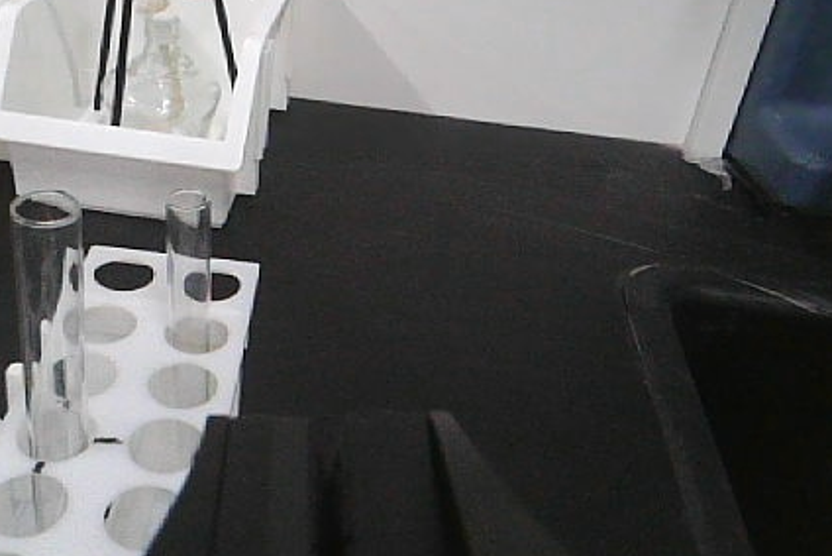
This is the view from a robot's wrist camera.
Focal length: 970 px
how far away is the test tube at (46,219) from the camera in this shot 27 cm, roughly.
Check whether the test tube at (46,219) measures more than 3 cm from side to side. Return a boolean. false
